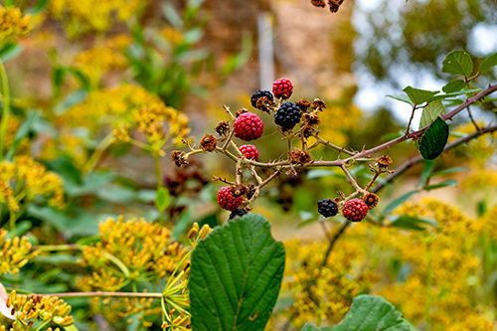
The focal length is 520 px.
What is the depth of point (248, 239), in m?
0.217
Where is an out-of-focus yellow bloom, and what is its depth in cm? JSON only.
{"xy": [39, 309], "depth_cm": 25.0}
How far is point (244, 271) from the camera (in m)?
0.217
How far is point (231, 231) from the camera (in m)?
0.217
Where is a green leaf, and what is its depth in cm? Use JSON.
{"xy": [236, 276], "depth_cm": 21.7}
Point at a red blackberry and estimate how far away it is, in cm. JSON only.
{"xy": [248, 126], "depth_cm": 24.5}
